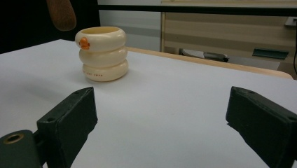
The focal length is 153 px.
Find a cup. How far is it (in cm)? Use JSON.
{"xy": [102, 53], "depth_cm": 29.5}
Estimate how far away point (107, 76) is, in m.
0.314
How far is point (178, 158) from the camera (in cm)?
17.2
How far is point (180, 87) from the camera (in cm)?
30.5
